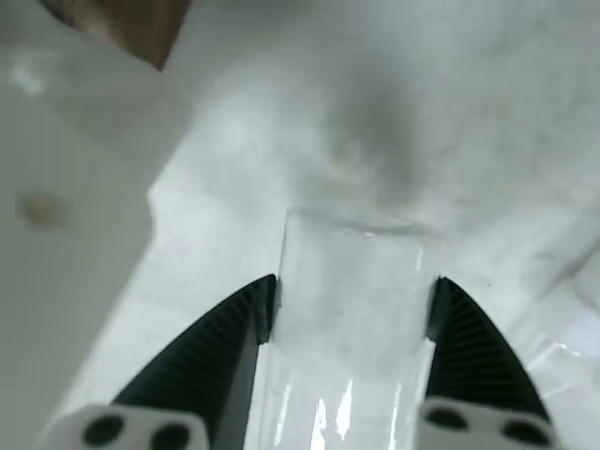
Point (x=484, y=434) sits 2.8 inches from the camera.
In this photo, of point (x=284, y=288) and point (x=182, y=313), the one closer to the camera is point (x=284, y=288).
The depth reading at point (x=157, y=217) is 6.2 inches.
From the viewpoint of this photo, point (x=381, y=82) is 5.0 inches away.
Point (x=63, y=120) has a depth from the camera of 5.4 inches.
